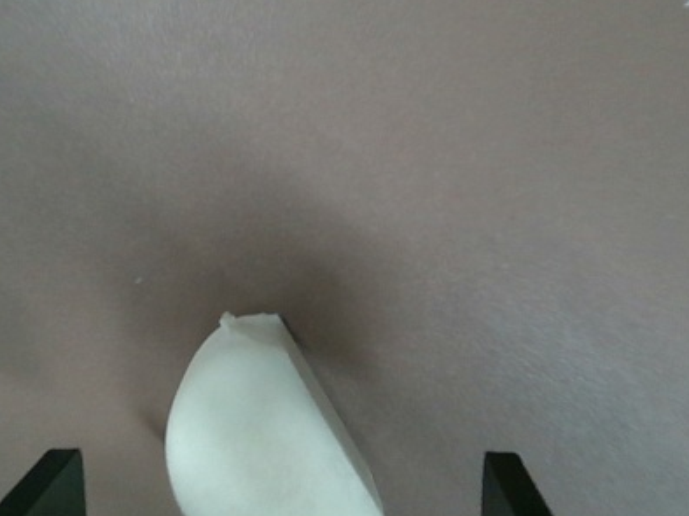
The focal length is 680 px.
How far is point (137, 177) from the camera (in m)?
0.180
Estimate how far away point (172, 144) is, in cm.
17.9
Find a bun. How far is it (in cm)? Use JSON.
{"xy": [270, 452], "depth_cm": 16.5}
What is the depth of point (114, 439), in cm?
19.0
